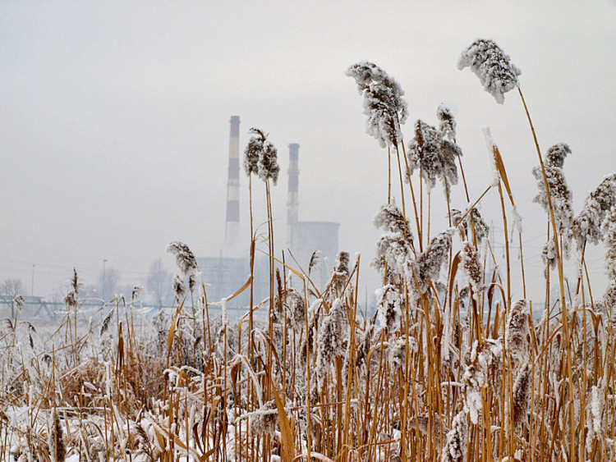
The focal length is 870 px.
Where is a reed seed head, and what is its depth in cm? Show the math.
Pixel: (490, 67)
Edge pixels: (469, 45), (511, 89)
Size in the image = sqrt((511 - 469)^2 + (89 - 45)^2) = 61 px
Physical size: about 16.2 cm
Depth = focal length * physical size / size in the image = 870 * 16.2 / 61 = 231.0 cm
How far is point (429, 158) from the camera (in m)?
2.314
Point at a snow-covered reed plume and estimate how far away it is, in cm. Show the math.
Pixel: (557, 198)
Edge pixels: (553, 146), (555, 264)
Size in the image = sqrt((555 - 553)^2 + (264 - 146)^2) = 118 px
Physical size: about 31.5 cm
Depth = focal length * physical size / size in the image = 870 * 31.5 / 118 = 232.2 cm
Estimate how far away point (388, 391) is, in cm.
237.9
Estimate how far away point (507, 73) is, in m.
2.302
